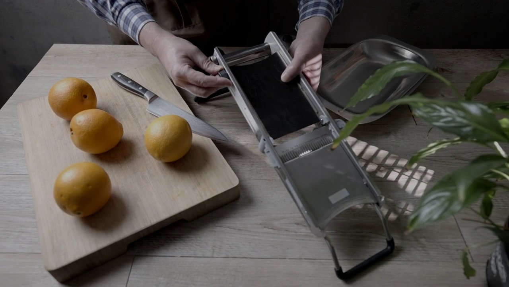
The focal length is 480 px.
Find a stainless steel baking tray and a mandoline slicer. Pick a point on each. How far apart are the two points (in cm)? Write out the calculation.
Stainless steel baking tray: pixel (365, 67), depth ≈ 85.6 cm
Mandoline slicer: pixel (305, 150), depth ≈ 64.5 cm
Gap across the image ≈ 19.5 cm
Depth gap = 85.6 - 64.5 = 21.1 cm
Total distance = √(gap across the image² + depth gap²) = √(19.5² + 21.1²) = 28.7 cm
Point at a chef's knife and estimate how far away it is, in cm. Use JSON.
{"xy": [167, 107], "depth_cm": 76.4}
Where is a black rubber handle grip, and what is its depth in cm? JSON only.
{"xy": [366, 262], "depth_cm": 59.5}
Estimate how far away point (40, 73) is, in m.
0.87
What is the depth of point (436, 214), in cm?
43.1
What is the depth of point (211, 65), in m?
0.74
